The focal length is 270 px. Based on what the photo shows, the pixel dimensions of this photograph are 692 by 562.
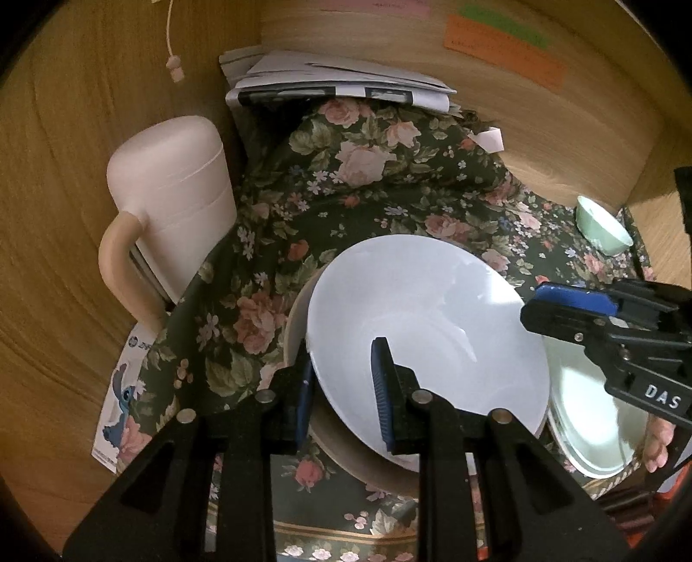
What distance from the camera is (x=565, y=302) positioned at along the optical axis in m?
0.10

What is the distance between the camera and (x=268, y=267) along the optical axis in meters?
0.22

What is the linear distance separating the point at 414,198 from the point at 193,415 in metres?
0.31

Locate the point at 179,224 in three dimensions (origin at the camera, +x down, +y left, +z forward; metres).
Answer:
(-0.031, 0.095, 0.129)

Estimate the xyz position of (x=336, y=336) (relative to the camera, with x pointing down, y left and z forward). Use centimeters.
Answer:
(2.8, 0.4, 12.5)

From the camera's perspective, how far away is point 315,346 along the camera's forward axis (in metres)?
0.10

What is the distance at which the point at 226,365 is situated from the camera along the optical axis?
17.3cm

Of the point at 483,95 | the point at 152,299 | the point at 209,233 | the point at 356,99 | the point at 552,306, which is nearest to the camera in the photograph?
the point at 552,306

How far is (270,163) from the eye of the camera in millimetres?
241

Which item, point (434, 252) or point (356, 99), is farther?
point (356, 99)

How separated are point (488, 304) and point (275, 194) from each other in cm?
22.6

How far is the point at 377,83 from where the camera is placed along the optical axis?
0.624 feet

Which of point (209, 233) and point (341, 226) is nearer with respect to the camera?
point (209, 233)

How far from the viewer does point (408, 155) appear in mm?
249

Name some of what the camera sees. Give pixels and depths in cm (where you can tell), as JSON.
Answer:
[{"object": "beige bowl", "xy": [299, 320], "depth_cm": 12.2}, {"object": "wide white ceramic bowl", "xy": [426, 328]}, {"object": "floral-cloth tabletop", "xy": [368, 194], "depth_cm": 29.4}]

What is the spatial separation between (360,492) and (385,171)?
280mm

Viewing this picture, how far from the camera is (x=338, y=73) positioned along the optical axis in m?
0.19

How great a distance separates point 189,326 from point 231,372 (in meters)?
0.06
